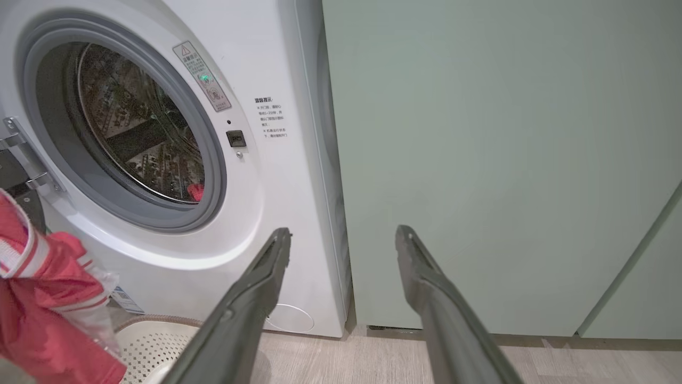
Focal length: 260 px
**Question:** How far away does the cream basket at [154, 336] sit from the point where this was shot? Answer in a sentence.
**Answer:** The z-distance from the camera to the cream basket at [154, 336] is 535mm.

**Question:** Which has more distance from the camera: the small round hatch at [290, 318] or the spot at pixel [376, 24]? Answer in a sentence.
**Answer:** Comparing the small round hatch at [290, 318] and the spot at pixel [376, 24], the more distant object is the small round hatch at [290, 318].

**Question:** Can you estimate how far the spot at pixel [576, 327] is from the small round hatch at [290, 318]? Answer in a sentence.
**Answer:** The segment joining the small round hatch at [290, 318] and the spot at pixel [576, 327] has a length of 541mm.

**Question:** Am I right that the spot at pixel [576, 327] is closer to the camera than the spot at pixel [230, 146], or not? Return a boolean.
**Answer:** False

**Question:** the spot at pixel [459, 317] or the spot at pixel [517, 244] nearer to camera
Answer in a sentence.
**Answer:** Between the spot at pixel [459, 317] and the spot at pixel [517, 244], the one more in the foreground is the spot at pixel [459, 317].

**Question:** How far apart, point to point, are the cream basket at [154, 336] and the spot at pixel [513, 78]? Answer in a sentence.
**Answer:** The distance of the cream basket at [154, 336] from the spot at pixel [513, 78] is about 756mm.

